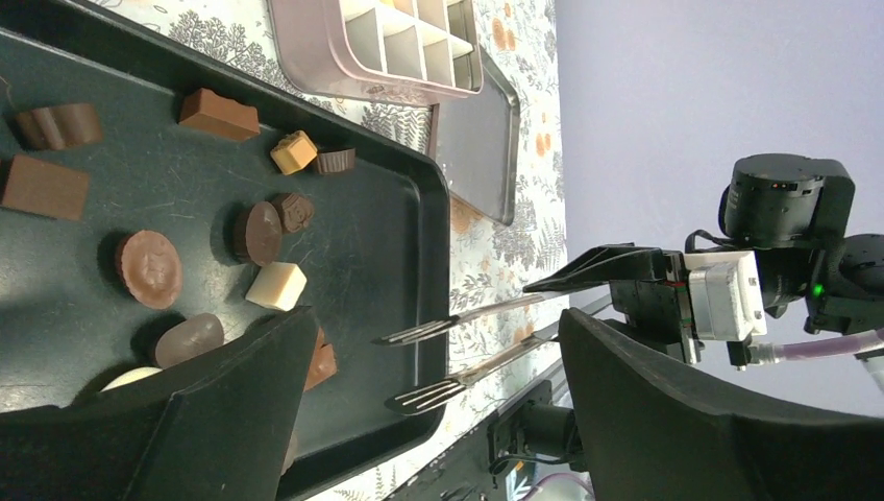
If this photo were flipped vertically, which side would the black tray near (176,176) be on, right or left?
Left
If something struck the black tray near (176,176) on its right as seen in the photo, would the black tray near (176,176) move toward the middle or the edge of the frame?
The edge
